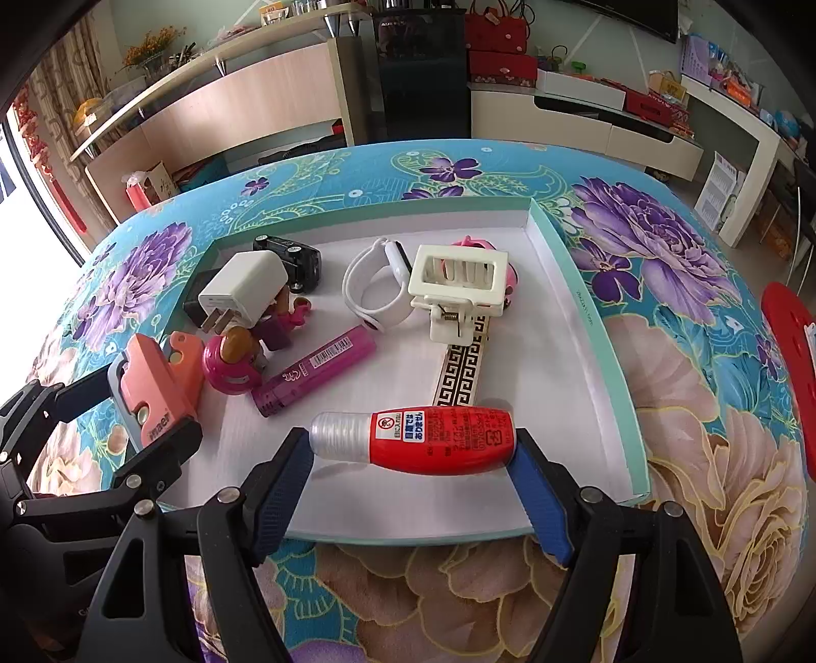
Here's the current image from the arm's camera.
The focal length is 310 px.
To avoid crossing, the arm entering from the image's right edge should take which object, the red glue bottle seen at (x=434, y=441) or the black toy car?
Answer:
The red glue bottle.
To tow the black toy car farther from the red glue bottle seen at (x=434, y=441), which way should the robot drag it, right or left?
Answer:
Left.
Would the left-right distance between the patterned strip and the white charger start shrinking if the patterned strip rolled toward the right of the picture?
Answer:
No.
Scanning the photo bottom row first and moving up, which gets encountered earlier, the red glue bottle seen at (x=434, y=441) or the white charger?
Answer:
The red glue bottle.
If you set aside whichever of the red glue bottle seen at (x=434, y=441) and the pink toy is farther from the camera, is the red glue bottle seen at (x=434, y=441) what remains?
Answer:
Yes.
